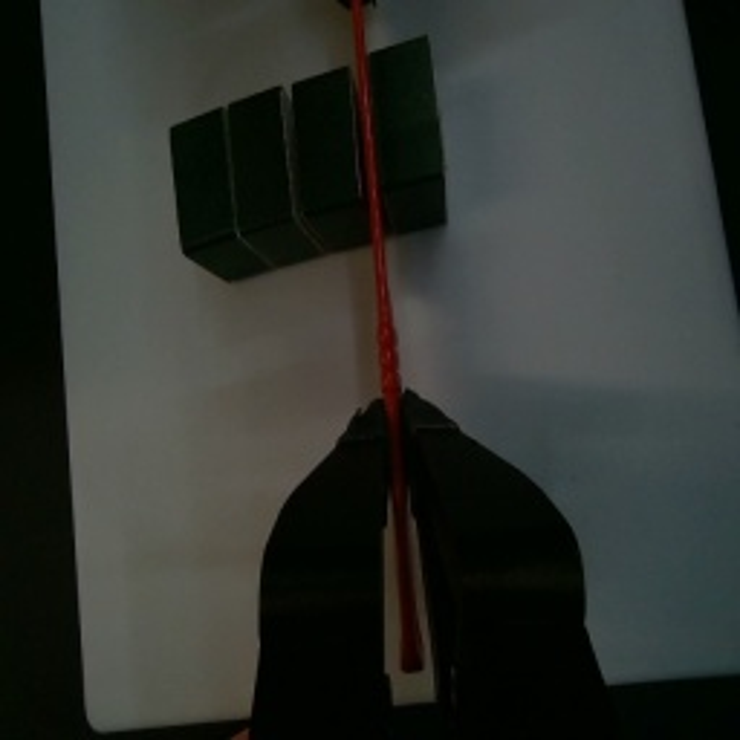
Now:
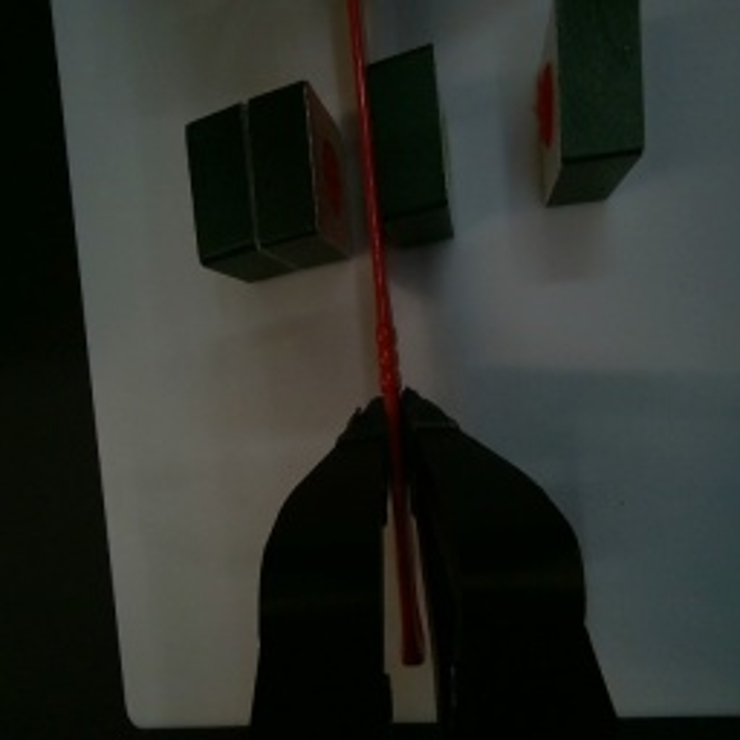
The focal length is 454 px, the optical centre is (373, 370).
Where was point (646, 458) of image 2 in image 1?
[600, 451]
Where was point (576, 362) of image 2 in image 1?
[535, 365]
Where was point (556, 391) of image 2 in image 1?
[518, 392]
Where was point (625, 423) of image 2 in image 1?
[581, 419]
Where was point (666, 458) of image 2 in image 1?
[618, 450]
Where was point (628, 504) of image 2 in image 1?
[587, 495]
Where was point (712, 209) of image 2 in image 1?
[646, 230]
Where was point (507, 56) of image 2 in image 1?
[468, 102]
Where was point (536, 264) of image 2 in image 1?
[497, 278]
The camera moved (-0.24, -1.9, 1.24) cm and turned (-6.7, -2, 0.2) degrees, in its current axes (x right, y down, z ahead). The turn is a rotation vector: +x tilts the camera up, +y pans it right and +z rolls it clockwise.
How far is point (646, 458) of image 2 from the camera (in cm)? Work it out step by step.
In image 1: (600, 451)
Lens distortion: small, but non-square pixels can throw off triangulation
Estimated depth ≈ 14.7 cm
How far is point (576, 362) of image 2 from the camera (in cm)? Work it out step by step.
In image 1: (535, 365)
Lens distortion: small
Without the rotation = (535, 365) rotated by (6.7, 2, -0.2) degrees = (554, 311)
Shift in y = 311 - 362 = -51 px
Pixels from centre = 311 - 370 = -59 px
Depth = (focal length * move down - pixels from centre * move ahead) / shift = (454 * (-1.9) - (-59) * 1.24) / (-51) = (-862.6 - (-73.16)) / (-51) = -789.44 / (-51) = 15.5 cm
